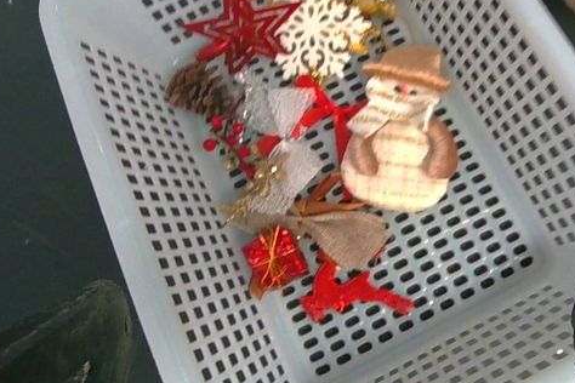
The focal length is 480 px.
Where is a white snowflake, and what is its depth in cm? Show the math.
Pixel: (318, 34)
Edges: (282, 26), (369, 24)
Span in pixels = √((369 − 282)² + (26 − 24)²) = 87 px
True span ≈ 6.6 cm
Distance from the camera = focal length × true span ÷ span in pixels = 480 × 6.6 ÷ 87 = 36.4 cm
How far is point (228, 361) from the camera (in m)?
0.266
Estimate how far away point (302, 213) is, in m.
0.337
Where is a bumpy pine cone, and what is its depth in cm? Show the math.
Pixel: (197, 89)
Edges: (173, 77), (232, 100)
Span in pixels = √((232 − 173)² + (100 − 77)²) = 63 px
True span ≈ 4.4 cm
Distance from the camera = focal length × true span ÷ span in pixels = 480 × 4.4 ÷ 63 = 33.5 cm
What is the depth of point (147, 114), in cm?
32.8
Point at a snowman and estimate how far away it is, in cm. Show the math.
Pixel: (399, 164)
Edges: (391, 209), (419, 45)
Span in pixels = √((419 − 391)² + (209 − 45)²) = 166 px
True span ≈ 12.6 cm
Distance from the camera = focal length × true span ÷ span in pixels = 480 × 12.6 ÷ 166 = 36.4 cm
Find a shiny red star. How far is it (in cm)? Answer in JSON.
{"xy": [243, 34], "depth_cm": 35.4}
